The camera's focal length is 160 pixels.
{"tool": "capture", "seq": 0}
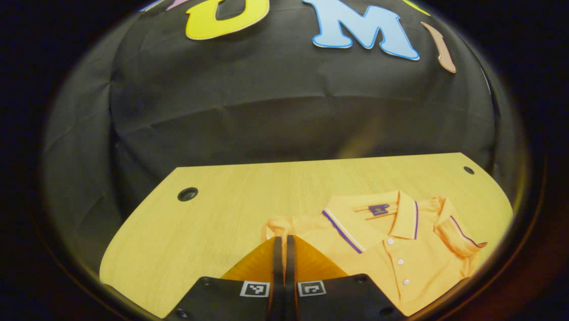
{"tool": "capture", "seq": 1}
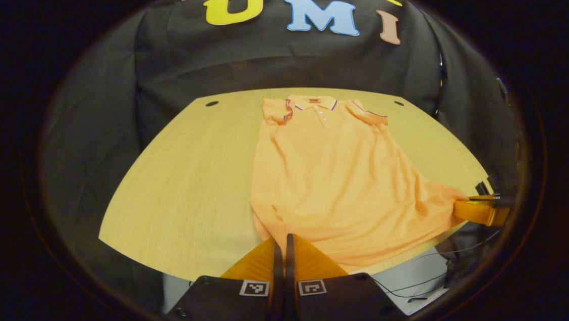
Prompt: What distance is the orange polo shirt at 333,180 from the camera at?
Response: 263 millimeters

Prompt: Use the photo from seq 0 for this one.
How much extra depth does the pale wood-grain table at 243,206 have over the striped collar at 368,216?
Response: 62 millimeters

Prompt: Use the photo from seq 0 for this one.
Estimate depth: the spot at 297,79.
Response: 390 millimeters

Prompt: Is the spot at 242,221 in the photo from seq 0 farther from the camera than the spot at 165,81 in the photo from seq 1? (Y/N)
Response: N

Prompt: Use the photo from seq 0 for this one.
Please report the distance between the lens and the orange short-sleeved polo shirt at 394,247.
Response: 155 millimeters

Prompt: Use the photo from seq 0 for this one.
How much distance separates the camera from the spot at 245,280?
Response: 71 millimeters

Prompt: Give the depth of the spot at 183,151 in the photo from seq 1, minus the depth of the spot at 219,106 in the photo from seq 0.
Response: -81 millimeters

